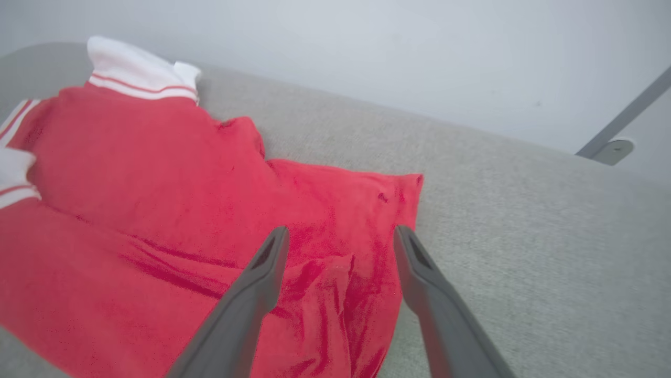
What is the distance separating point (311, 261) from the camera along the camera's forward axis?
0.19 meters

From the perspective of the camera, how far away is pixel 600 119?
1.237 ft

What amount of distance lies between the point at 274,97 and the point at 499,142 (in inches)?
10.24

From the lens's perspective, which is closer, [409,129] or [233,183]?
[233,183]

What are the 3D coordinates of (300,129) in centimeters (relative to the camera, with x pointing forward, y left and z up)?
(27.7, 3.9, 6.1)

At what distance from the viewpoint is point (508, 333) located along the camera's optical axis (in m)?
0.17

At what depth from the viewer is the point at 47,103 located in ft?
0.88

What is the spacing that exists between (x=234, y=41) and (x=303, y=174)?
1.275 ft

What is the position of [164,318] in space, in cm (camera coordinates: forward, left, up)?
(16.3, 11.0, -8.5)

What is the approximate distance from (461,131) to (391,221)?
0.15 metres

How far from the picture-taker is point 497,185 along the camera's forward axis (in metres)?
0.24

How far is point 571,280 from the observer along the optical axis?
19.5 centimetres

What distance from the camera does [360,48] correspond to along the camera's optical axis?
0.41m

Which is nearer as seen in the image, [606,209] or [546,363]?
[546,363]

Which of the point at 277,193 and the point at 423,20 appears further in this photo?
the point at 423,20

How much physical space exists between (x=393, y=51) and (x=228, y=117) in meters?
0.27

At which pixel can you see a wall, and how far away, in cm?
(366,52), 41.5 cm

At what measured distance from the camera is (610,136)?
39.6cm
